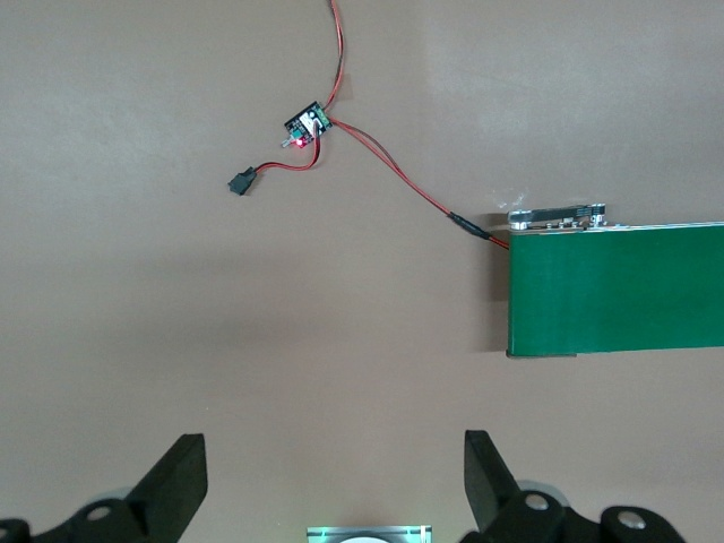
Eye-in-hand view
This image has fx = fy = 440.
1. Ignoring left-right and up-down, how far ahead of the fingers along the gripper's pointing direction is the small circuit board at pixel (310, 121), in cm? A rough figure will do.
39 cm
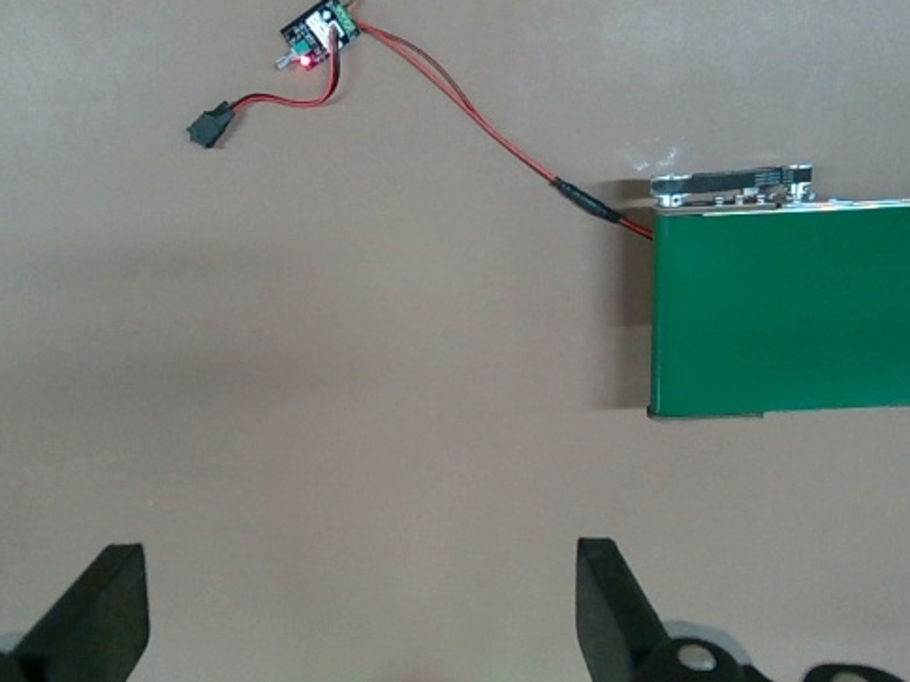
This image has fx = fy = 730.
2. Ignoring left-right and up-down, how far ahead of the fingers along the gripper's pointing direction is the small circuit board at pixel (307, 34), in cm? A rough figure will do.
39 cm
